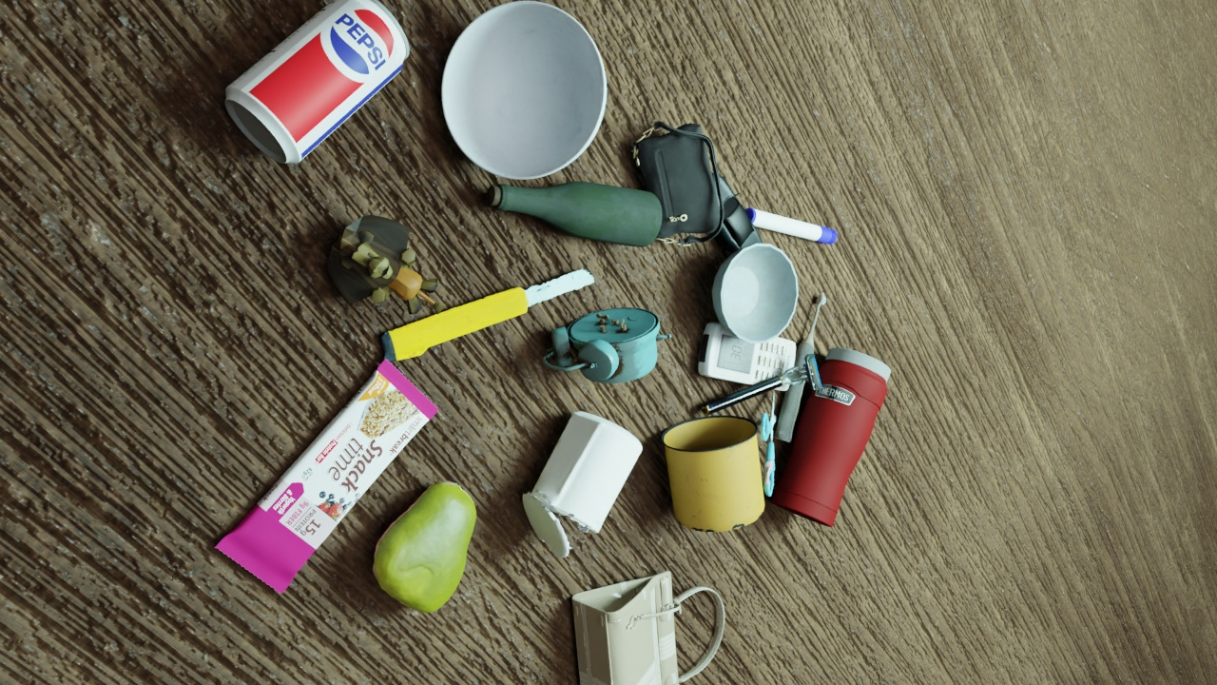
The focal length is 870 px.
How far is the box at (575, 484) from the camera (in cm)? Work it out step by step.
Edges: (614, 422), (543, 543)
Physical size ≈ 13.3 cm
Size in the image = √((614 - 543)² + (543 - 422)²) = 140 px
Depth = focal length × physical size / size in the image = 870 × 13.3 / 140 = 82.7 cm
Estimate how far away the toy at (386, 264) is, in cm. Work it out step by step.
Edges: (332, 281), (437, 281)
Physical size ≈ 8.5 cm
Size in the image = 437 - 332 = 105 px
Depth = focal length × physical size / size in the image = 870 × 8.5 / 105 = 70.4 cm
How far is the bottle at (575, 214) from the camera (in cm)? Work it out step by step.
Edges: (490, 196), (662, 221)
Physical size ≈ 16.3 cm
Size in the image = √((662 - 490)² + (221 - 196)²) = 174 px
Depth = focal length × physical size / size in the image = 870 × 16.3 / 174 = 81.5 cm
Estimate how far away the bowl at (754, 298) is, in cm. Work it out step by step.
Edges: (754, 243), (754, 342)
Physical size ≈ 10.6 cm
Size in the image = 342 - 243 = 99 px
Depth = focal length × physical size / size in the image = 870 × 10.6 / 99 = 93.2 cm
